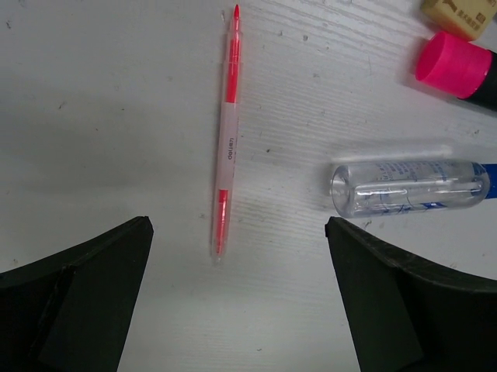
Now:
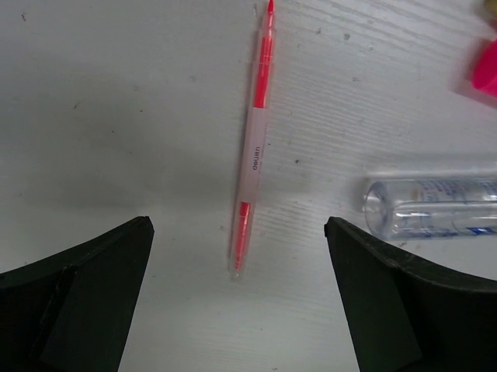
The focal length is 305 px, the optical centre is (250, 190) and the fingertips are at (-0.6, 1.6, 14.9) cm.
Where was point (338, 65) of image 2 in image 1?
[300, 63]
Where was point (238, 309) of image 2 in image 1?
[221, 293]
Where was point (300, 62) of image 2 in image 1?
[265, 61]
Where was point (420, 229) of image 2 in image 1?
[379, 206]
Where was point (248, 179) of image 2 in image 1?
[224, 168]
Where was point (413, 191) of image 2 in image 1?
[371, 173]
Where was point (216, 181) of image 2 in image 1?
[194, 172]
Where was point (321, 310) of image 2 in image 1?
[297, 290]
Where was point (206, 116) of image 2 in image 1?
[184, 112]
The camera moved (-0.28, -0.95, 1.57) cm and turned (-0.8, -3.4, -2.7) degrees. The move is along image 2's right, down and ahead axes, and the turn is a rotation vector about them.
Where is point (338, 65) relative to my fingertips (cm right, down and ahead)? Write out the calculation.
Same point in image 1: (300, 63)
Lens distortion: small, but the shift is too small to rely on once the turn is undone
Depth by eye: about 14.3 cm
Right of the camera = (x - centre x) * depth / focal length = (338 - 250) * 14.3 / 305 = 4.1 cm
Down from the camera = (y - centre y) * depth / focal length = (65 - 190) * 14.3 / 305 = -5.9 cm
From the fingertips = (right, down, depth) - fingertips = (4.1, -5.9, 14.3) - (-0.6, 1.6, 14.9) = (4.7, -7.5, -0.6) cm
Would closing now pinch that exact spot? no
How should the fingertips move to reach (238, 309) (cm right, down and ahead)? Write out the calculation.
Same point in image 1: (221, 293)
Lens distortion: small
Corrected for the turn = (221, 293) rotated by (0.8, 3.4, 2.7) degrees = (235, 287)
Disparity in y = 287 - 309 = -22 px
Pixels from centre = 287 - 190 = 97 px
Depth = (focal length * move down - pixels from centre * move ahead) / disparity = (305 * (-0.95) - 97 * 1.57) / (-22) = (-289.75 - 152.29) / (-22) = -442.04 / (-22) = 20.1 cm
Right of the camera = (x - centre x) * depth / focal length = (238 - 250) * 20.1 / 305 = -0.8 cm
Down from the camera = (y - centre y) * depth / focal length = (309 - 190) * 20.1 / 305 = 7.8 cm
From the fingertips = (right, down, depth) - fingertips = (-0.8, 7.8, 20.1) - (-0.6, 1.6, 14.9) = (-0.2, 6.2, 5.2) cm
Would closing now pinch that exact spot? no
